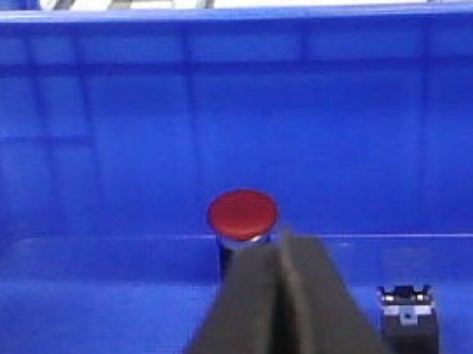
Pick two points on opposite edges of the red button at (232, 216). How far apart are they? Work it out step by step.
Actual span ≈ 3.7 cm
Endpoints: (207, 216), (277, 216)
Span in the image = 277 - 207 = 70 px
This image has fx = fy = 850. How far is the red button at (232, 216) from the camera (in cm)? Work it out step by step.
Distance from the camera = focal length · actual span / span in the image = 850 · 3.7 / 70 = 44.9 cm
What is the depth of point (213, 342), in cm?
8.7
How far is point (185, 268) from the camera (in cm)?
52.2
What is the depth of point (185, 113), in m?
0.507
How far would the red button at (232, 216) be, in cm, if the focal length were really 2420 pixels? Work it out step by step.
Distance from the camera = focal length · actual span / span in the image = 2420 · 3.7 / 70 = 127.9 cm
